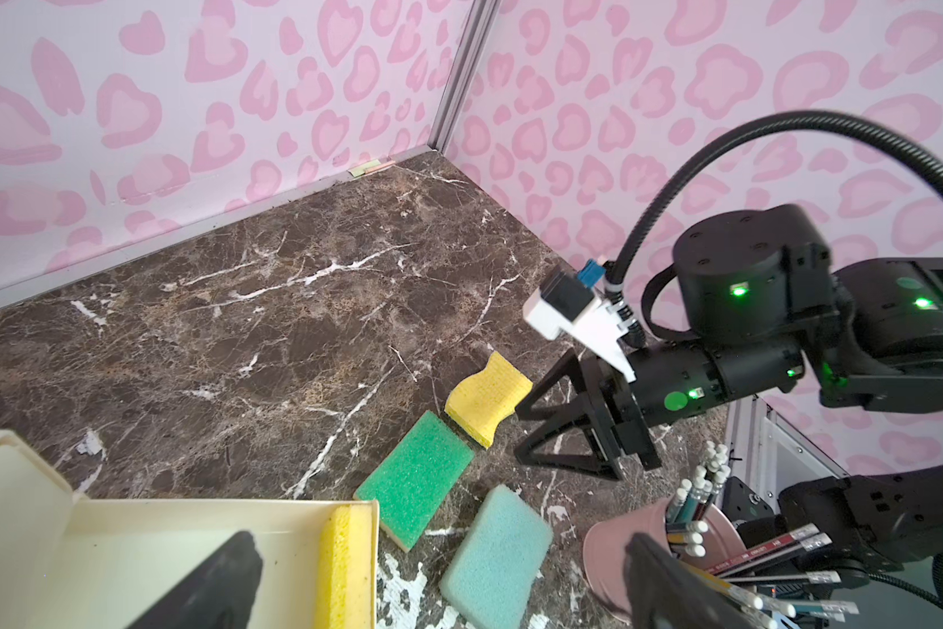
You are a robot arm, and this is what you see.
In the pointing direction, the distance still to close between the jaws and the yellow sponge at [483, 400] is 0.300 m.
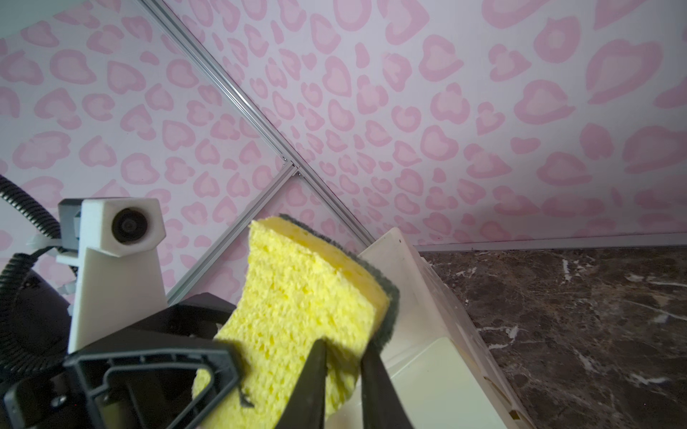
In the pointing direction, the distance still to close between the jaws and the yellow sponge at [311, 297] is 0.009 m.
